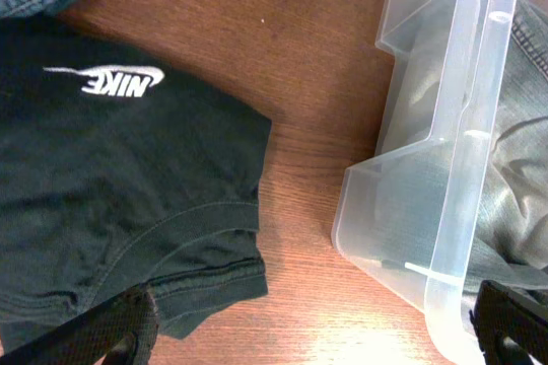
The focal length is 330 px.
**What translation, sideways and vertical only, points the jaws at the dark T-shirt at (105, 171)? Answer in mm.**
111 millimeters left and 3 millimeters up.

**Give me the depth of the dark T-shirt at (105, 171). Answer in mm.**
About 170 millimeters.

